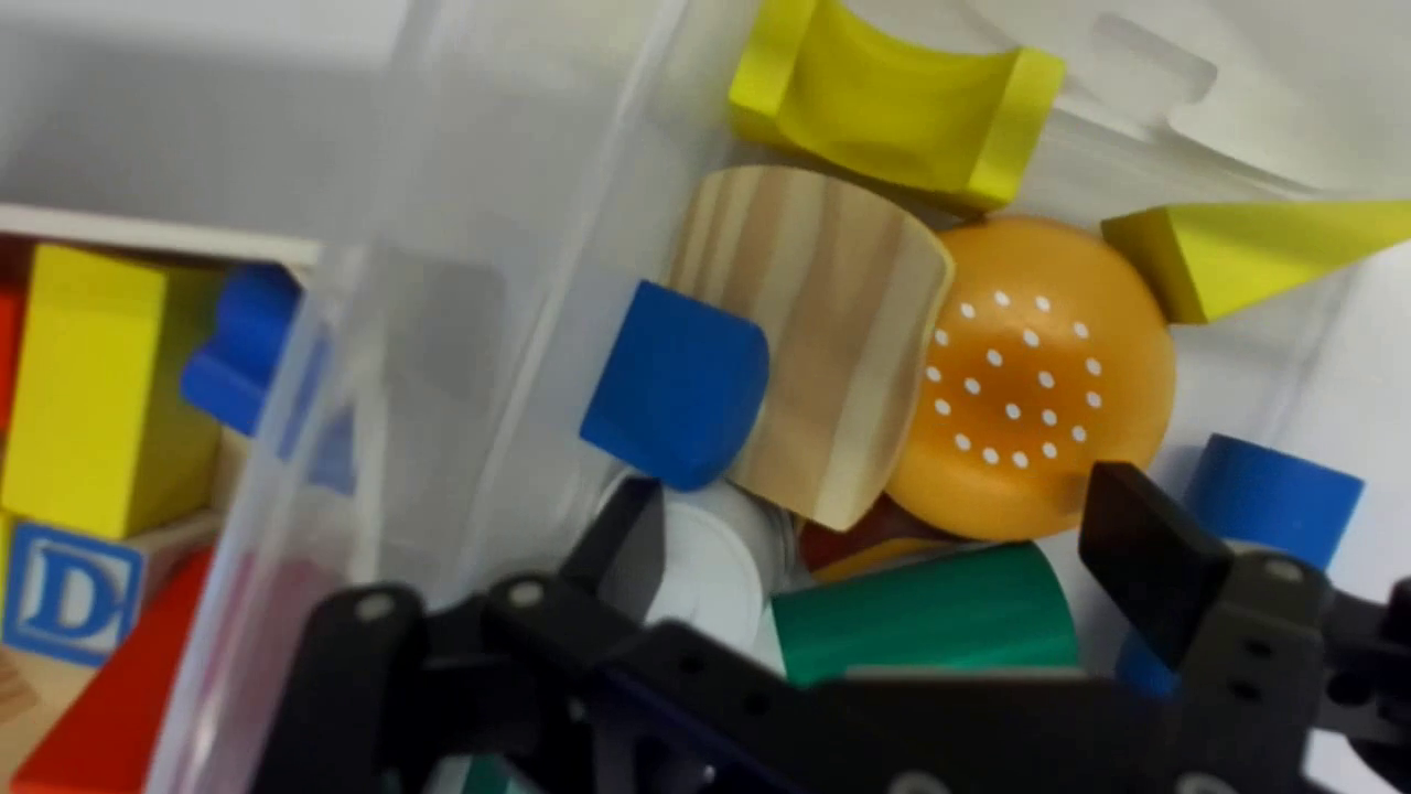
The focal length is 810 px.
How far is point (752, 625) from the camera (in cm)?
16.4
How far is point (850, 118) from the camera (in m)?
0.171
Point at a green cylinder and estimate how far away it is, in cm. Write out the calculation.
Pixel: (962, 613)
Opposite edges: (776, 624), (1067, 603)
Apparent span = √((1067 - 776)² + (624 - 603)²) = 292 px
True span ≈ 5.9 cm
Distance = focal length · true span / apparent span = 810 · 5.9 / 292 = 16.4 cm
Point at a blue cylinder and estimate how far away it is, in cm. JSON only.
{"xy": [1271, 500], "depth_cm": 17.1}
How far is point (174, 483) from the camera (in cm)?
19.3
